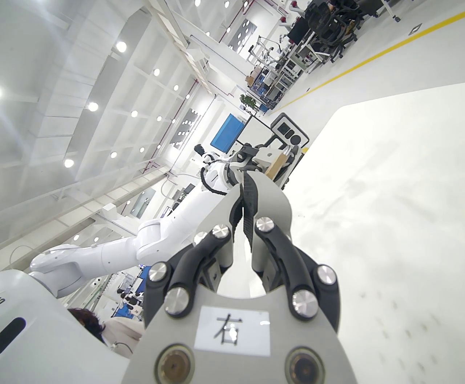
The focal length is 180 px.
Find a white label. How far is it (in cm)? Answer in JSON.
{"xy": [223, 330], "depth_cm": 5.2}
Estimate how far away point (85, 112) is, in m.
3.245
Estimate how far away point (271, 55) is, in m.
4.678
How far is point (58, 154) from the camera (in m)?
3.227
